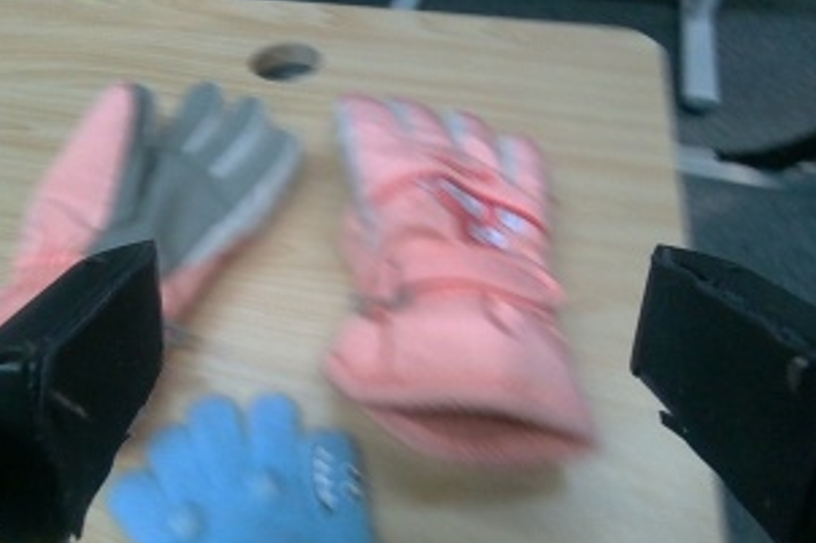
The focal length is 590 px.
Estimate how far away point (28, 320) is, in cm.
7.0
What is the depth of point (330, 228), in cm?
30.5
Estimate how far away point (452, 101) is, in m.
0.37
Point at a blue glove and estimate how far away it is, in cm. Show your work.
Position in the image: (241, 503)
Endpoints: (117, 483), (360, 483)
Apparent size = 360 - 117 = 243 px
Physical size ≈ 9.1 cm
Distance = focal length · physical size / apparent size = 590 · 9.1 / 243 = 22.1 cm
